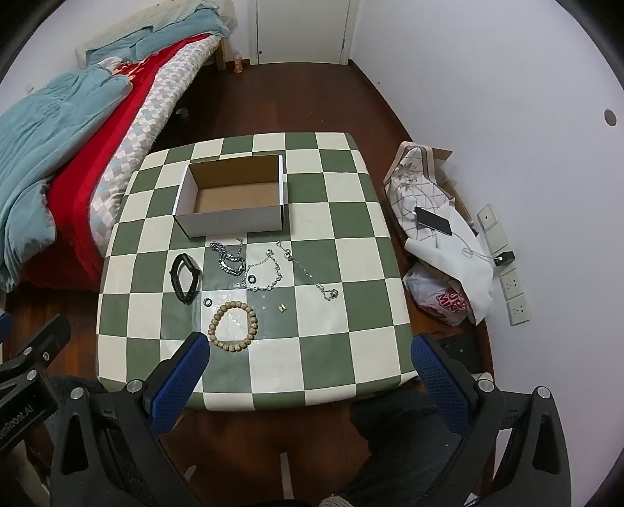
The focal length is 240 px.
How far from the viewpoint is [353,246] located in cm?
41.7

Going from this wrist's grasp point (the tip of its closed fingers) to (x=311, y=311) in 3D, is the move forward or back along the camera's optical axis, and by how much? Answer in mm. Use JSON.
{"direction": "forward", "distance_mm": 236}

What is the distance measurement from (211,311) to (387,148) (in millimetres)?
1285

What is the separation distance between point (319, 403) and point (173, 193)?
0.49 metres

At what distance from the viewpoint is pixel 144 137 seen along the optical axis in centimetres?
53.8

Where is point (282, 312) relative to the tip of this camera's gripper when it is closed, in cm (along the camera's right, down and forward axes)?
(-4.3, 3.6, 23.2)

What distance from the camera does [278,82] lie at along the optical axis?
147.9 cm

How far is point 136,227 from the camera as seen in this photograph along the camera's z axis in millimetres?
399

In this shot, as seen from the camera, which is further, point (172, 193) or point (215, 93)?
point (215, 93)

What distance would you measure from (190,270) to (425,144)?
4.028 feet

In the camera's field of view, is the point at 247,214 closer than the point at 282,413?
Yes

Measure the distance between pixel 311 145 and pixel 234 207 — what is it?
0.24 m

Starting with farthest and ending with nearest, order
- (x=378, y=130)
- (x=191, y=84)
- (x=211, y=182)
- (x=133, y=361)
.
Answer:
(x=191, y=84) → (x=378, y=130) → (x=211, y=182) → (x=133, y=361)

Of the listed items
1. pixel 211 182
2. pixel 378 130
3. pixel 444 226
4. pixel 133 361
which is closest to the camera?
pixel 133 361

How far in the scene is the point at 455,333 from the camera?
79.8 centimetres

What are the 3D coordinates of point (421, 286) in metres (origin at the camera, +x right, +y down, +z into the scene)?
(0.392, 0.073, 0.781)

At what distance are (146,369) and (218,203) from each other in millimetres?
330

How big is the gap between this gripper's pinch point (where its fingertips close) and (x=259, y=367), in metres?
0.24

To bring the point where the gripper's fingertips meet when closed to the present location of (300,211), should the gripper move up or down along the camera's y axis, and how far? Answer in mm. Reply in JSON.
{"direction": "up", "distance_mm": 135}

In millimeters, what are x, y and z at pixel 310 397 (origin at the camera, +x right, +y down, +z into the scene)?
(0, 193, 313)

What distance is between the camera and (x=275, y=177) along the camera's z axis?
0.45 m

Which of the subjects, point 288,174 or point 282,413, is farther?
point 282,413

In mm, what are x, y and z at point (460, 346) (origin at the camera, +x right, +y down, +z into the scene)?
(590, 318, 771)

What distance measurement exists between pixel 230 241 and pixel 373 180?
896 mm

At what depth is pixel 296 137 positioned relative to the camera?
526 mm

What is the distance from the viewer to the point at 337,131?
1.23 m

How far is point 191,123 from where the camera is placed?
1.20 meters
